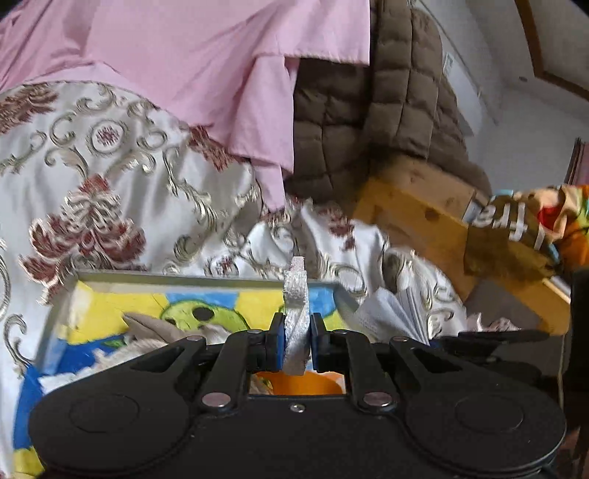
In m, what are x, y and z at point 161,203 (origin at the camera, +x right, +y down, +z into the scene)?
(-0.175, -0.064, 0.317)

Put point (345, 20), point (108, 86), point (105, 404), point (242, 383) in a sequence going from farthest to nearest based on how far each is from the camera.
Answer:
point (345, 20) > point (108, 86) > point (242, 383) > point (105, 404)

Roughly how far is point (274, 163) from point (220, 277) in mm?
291

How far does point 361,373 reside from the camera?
0.237ft

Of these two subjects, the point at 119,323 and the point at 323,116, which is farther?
the point at 323,116

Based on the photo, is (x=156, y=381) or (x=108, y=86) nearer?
(x=156, y=381)

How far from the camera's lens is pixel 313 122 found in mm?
574

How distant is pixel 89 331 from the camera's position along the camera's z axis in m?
0.212

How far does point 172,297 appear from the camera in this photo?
11.57 inches

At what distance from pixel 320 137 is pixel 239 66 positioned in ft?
1.036

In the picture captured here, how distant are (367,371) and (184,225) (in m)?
0.320

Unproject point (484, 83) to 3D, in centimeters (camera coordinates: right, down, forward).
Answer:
(160.8, -147.4, 162.2)

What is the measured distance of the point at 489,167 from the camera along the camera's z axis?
2.149 metres

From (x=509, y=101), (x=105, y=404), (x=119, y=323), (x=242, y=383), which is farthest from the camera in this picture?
(x=509, y=101)

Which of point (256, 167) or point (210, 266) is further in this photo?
point (256, 167)

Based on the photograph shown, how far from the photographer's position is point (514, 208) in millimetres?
359

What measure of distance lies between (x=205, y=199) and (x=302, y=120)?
1.098 feet

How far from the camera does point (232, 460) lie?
0.041 m

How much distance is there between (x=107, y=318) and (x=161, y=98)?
1.961 ft

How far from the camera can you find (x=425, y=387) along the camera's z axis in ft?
0.200

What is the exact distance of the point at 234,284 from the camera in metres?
0.336

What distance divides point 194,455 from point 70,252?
0.317 meters

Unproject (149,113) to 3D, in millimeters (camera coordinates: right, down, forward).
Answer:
(-252, -239, 373)
